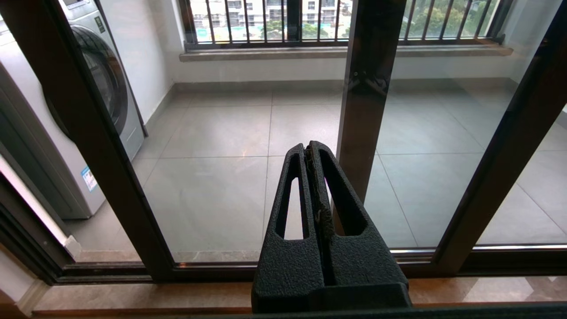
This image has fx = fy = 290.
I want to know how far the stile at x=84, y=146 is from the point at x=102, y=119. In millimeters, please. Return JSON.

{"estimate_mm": 97}

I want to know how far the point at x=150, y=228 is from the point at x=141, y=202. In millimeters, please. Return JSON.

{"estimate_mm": 103}

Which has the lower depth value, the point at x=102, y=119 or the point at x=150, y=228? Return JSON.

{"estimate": "point at x=102, y=119"}

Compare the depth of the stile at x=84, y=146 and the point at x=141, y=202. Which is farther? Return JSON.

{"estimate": "point at x=141, y=202"}

